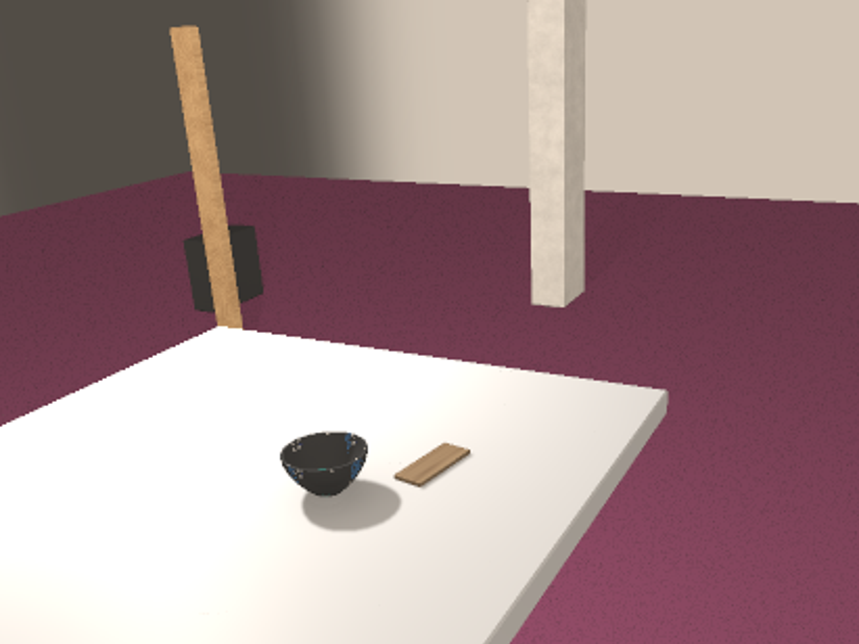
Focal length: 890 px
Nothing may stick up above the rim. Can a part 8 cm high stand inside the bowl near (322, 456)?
No.
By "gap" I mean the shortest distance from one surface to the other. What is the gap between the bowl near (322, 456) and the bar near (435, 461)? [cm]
3
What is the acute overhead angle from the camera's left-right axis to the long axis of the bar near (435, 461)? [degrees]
52
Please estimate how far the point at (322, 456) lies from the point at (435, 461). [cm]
11
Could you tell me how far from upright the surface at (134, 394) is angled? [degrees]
90
